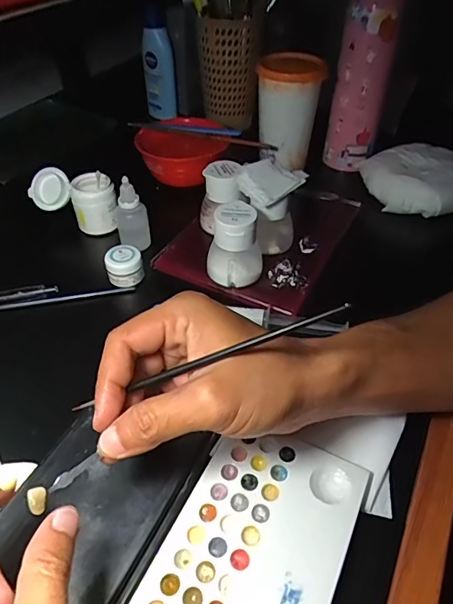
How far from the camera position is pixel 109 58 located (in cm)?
71.2

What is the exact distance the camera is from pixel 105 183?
1.541ft

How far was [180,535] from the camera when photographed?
260 mm

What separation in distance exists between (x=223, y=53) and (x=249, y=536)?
55.4 centimetres

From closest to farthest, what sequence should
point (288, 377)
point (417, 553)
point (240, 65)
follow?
point (288, 377) < point (417, 553) < point (240, 65)

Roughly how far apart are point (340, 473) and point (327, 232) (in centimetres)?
30.0

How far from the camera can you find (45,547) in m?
0.20

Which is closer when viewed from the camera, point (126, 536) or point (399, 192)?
point (126, 536)

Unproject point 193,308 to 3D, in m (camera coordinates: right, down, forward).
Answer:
(-0.018, 0.004, 0.251)

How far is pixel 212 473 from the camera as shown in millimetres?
286

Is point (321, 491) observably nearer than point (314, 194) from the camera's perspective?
Yes

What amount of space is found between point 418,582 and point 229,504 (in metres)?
0.11

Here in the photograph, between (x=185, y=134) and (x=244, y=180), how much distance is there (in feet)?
0.56

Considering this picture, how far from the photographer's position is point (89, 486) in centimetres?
27.7

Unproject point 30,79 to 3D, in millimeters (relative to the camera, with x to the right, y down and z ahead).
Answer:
(-326, -370, 760)

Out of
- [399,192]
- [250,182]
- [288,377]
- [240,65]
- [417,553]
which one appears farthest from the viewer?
[240,65]

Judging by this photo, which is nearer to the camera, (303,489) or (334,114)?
(303,489)

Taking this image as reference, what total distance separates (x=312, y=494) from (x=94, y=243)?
0.34 metres

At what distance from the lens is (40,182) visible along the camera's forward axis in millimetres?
473

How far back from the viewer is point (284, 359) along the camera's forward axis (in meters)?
0.24

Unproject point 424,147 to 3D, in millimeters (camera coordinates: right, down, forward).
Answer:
(233, -182, 541)

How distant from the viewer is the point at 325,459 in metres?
0.29
